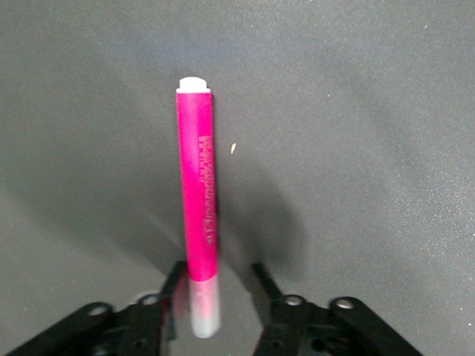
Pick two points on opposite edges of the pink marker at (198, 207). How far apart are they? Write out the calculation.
True size ≈ 1.5 cm
Edge pixels: (184, 208), (215, 206)
Size in pixels = √((215 - 184)² + (208 - 206)²) = 31 px
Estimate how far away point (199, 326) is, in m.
0.158
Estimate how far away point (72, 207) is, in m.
0.163
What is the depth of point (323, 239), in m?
0.145
